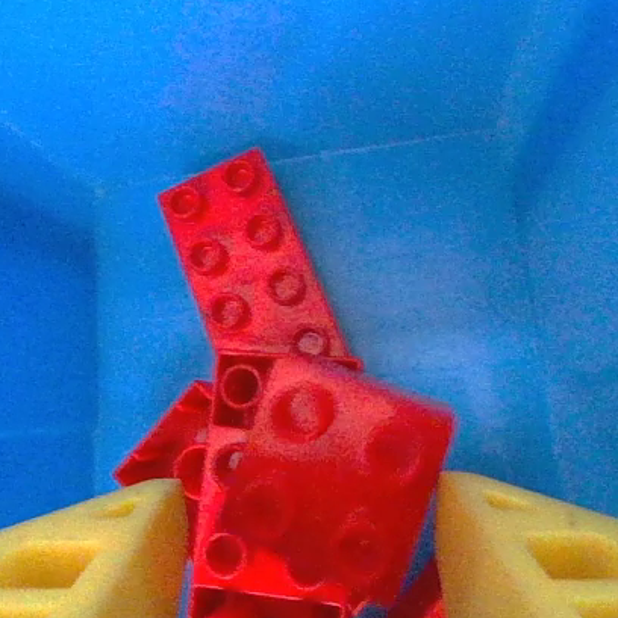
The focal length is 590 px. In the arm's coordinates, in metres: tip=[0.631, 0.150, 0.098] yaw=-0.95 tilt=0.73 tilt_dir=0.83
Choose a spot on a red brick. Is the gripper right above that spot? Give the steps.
Red brick: pixel (333, 479)
Spot straight below the gripper: (311, 504)
Gap right in the picture ≈ 0.004 m
Gap up in the picture ≈ 0.004 m
Picture right, in the arm's axes = (cos(yaw), sin(yaw)) = (cos(-0.95), sin(-0.95)) = (0.582, -0.813)
Picture up, in the arm's axes = (-sin(yaw), cos(yaw)) = (0.813, 0.582)
Move = gap right × picture right + gap up × picture up = 0.004 × (0.582, -0.813) + 0.004 × (0.813, 0.582) = (0.006, -0.001) m
Target = tip + move = (0.631, 0.150) + (0.006, -0.001) = (0.637, 0.149) m
Distance to move = √(0.006² + (-0.001)²) = 0.006 m
Lined up (within 0.02 m)? 0.006 < 0.02, so yes
